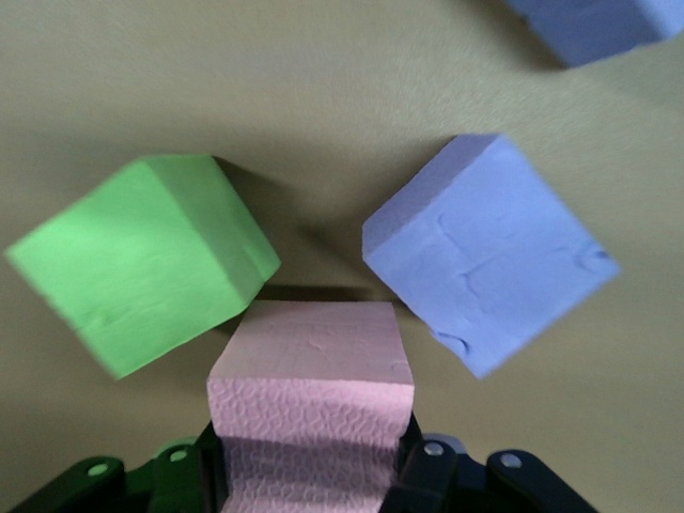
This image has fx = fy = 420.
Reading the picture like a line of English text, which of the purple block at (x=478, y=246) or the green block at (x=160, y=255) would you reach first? The green block.
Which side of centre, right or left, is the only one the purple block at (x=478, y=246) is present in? Right.
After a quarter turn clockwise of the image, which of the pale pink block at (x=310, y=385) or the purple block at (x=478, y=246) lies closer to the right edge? The purple block.
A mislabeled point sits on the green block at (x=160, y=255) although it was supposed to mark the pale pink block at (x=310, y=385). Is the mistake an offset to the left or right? Left.
